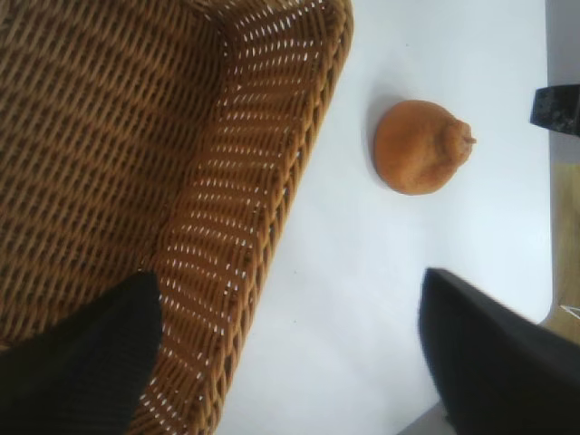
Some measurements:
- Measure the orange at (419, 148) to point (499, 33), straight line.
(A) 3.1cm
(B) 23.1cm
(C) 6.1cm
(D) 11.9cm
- B
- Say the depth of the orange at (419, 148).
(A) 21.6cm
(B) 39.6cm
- B
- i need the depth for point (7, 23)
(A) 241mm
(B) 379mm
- A
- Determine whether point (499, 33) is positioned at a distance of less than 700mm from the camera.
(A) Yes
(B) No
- A
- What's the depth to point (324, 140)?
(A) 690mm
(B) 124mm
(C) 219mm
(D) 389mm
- D
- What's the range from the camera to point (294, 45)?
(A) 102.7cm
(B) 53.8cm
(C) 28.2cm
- C
